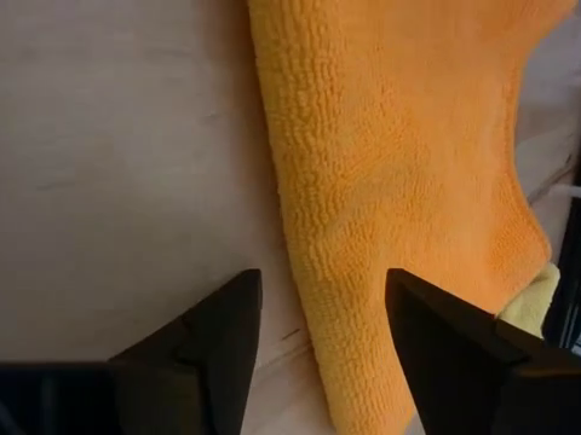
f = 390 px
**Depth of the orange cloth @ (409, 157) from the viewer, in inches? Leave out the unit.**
5.6

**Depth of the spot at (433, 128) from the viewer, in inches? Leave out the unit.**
6.1

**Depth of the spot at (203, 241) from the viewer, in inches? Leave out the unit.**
3.5

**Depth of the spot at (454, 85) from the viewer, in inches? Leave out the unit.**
6.4

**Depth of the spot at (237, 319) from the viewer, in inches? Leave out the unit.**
3.0

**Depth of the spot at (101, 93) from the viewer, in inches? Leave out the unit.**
2.7

